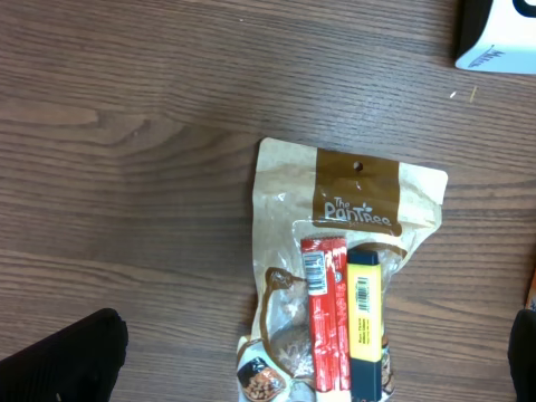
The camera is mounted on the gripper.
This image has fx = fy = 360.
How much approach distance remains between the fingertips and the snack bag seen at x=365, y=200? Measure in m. 0.178 m
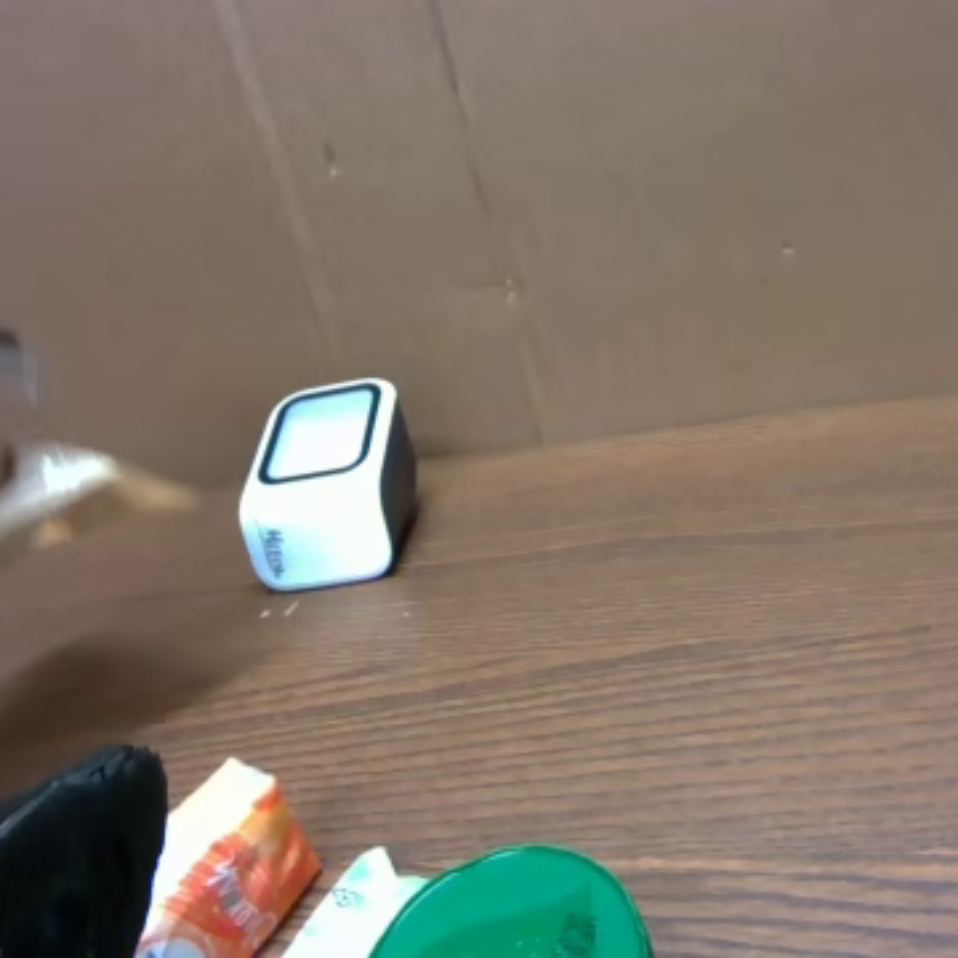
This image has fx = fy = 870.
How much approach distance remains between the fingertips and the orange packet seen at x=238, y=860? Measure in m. 0.137 m
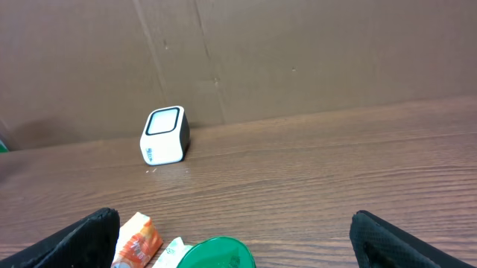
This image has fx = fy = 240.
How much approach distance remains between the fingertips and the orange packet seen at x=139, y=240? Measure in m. 0.137 m
